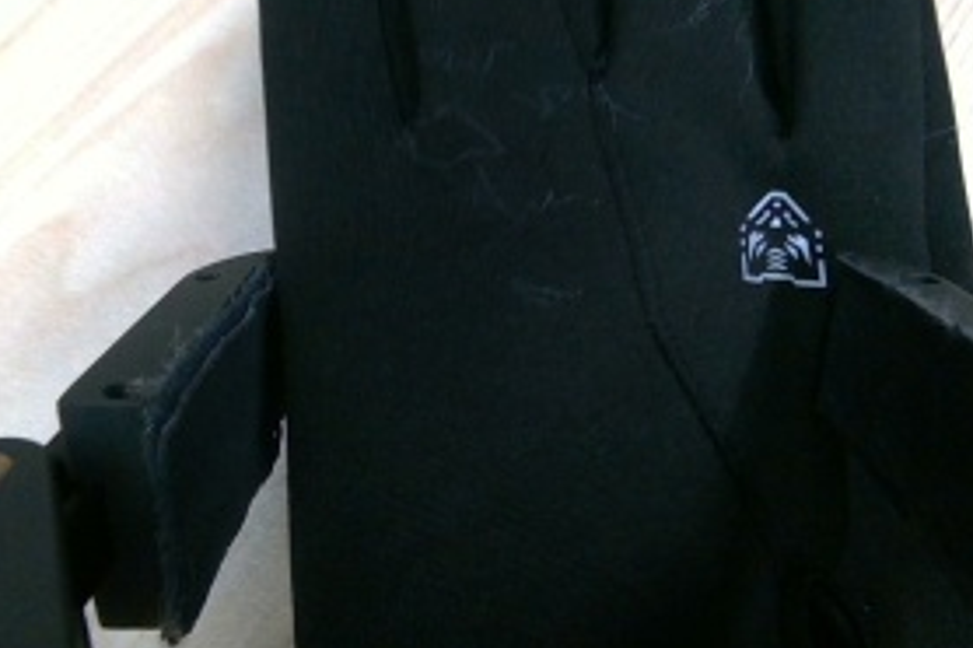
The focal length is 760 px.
(1) How wide should I open the fingers to get around the small white emblem @ (782, 243)?
Solution: 0.011 m.
(2) I want to know how far the glove @ (607, 103) is from the camera.
Solution: 0.102 m.
